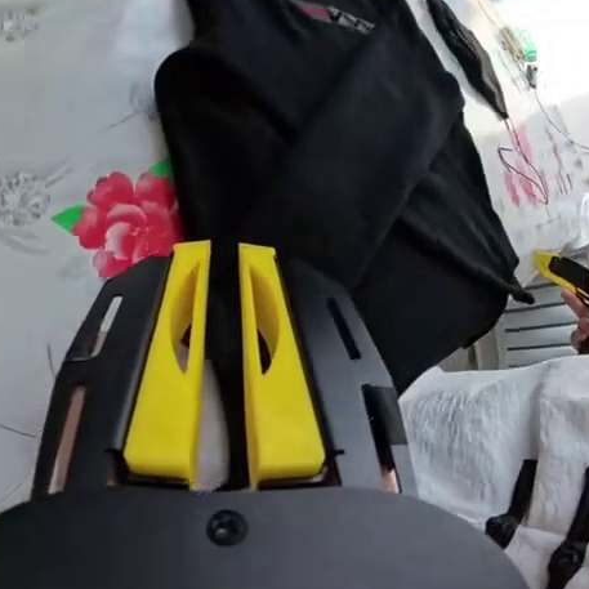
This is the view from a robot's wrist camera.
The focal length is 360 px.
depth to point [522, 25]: 1.443 metres
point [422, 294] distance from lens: 0.381 metres
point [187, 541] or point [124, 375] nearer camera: point [187, 541]
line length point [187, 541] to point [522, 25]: 2.412 metres
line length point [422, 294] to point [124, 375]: 0.353 metres
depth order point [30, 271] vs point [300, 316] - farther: point [30, 271]
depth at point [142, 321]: 0.085 metres
